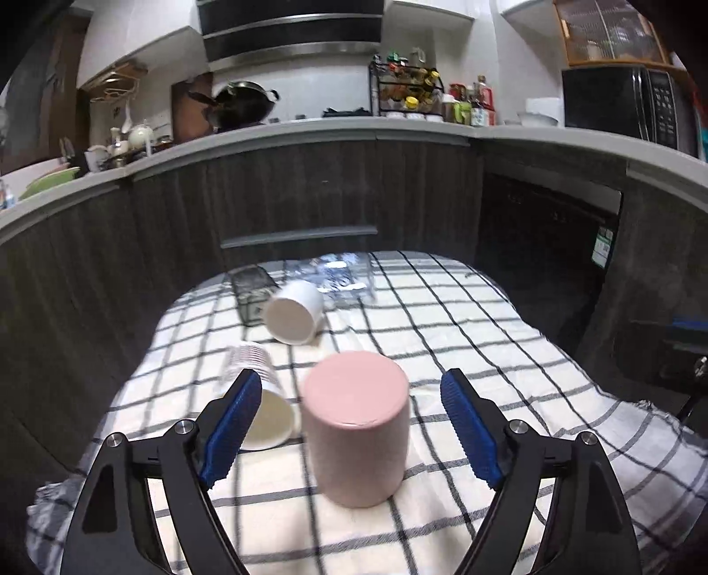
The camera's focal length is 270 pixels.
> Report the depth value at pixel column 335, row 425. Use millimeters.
I'd estimate 118 millimeters.
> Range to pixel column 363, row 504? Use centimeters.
Looks like 15.6 centimeters.
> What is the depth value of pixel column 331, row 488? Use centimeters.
Around 15.2 centimeters.
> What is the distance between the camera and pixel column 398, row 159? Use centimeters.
84.6 centimeters.
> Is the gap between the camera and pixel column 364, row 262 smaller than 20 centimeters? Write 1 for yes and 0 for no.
0
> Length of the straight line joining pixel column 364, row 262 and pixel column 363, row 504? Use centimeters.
Roughly 31.0 centimeters.
